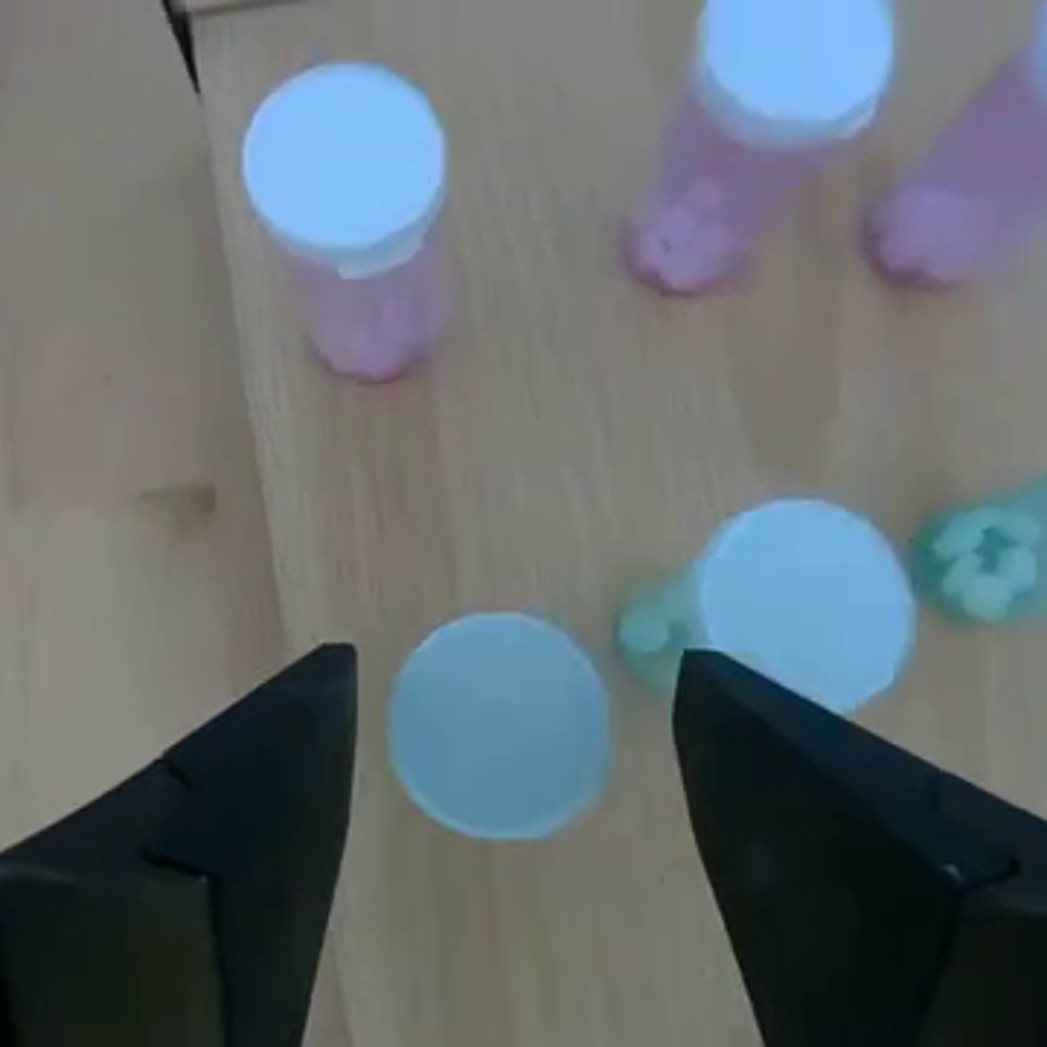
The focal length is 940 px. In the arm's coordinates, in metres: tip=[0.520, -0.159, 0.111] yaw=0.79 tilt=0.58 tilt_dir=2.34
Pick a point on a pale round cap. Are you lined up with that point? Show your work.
Pale round cap: at (501, 743)
Where the gripper would land: (520, 697)
Error right in the picture ≈ -0.002 m
Error up in the picture ≈ -0.005 m
Picture right, in the arm's axes = (cos(yaw), sin(yaw)) = (cos(0.79), sin(0.79)) = (0.704, 0.710)
Picture up, in the arm's axes = (-sin(yaw), cos(yaw)) = (-0.710, 0.704)
Move = error right · picture right + error up · picture up = -0.002 · (0.704, 0.710) + (-0.005) · (-0.710, 0.704) = (0.002, -0.005) m
Target = tip + move = (0.520, -0.159) + (0.002, -0.005) = (0.522, -0.164) m
Distance to move = √(0.002² + (-0.005)²) = 0.005 m
Lined up (within 0.02 m)? 0.005 < 0.02, so yes
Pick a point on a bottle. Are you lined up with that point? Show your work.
Bottle: at (347, 143)
Where the gripper would land: (520, 697)
Error right in the picture ≈ -0.022 m
Error up in the picture ≈ 0.072 m
Picture right, in the arm's axes = (cos(yaw), sin(yaw)) = (cos(0.79), sin(0.79)) = (0.704, 0.710)
Picture up, in the arm's axes = (-sin(yaw), cos(yaw)) = (-0.710, 0.704)
Move = error right · picture right + error up · picture up = -0.022 · (0.704, 0.710) + 0.072 · (-0.710, 0.704) = (-0.067, 0.035) m
Target = tip + move = (0.520, -0.159) + (-0.067, 0.035) = (0.453, -0.124) m
Distance to move = √((-0.067)² + 0.035²) = 0.076 m
Lined up (within 0.02 m)? 0.076 ≥ 0.02, so no
